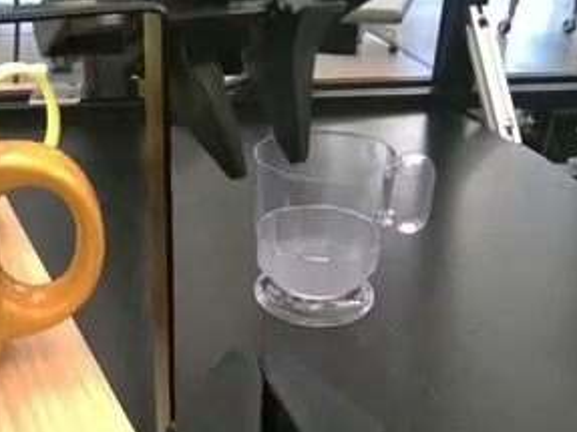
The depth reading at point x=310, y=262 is 0.338 m.
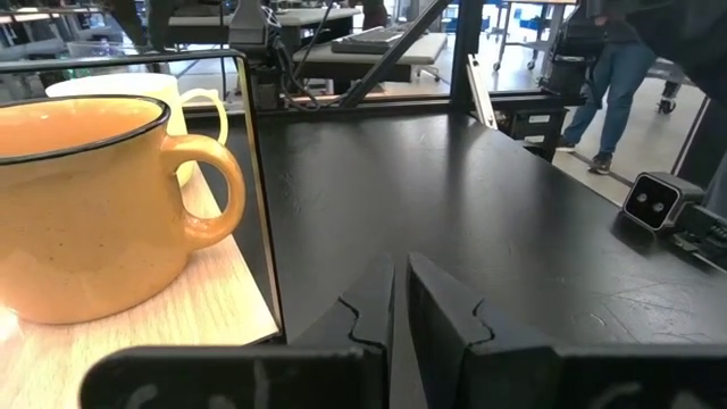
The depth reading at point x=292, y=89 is 0.683 m.
